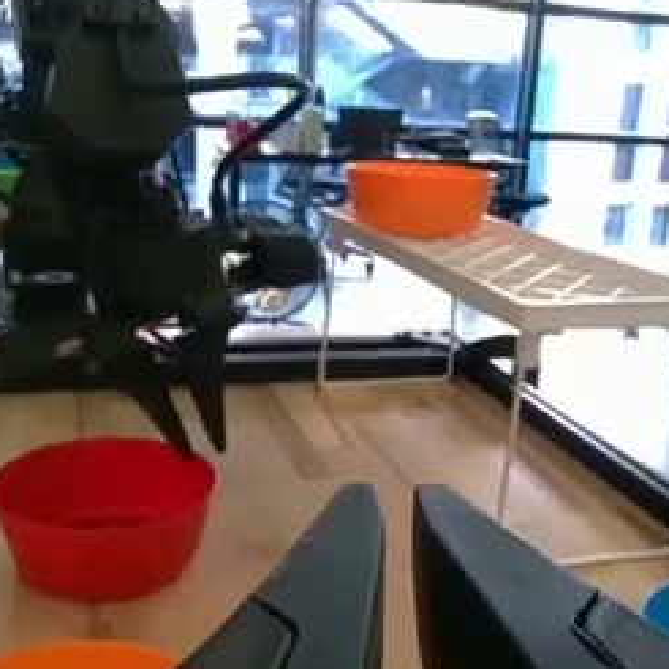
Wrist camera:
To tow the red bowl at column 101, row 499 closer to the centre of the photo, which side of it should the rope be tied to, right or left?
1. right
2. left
1.
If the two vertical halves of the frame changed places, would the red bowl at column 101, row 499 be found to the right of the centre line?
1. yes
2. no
1.
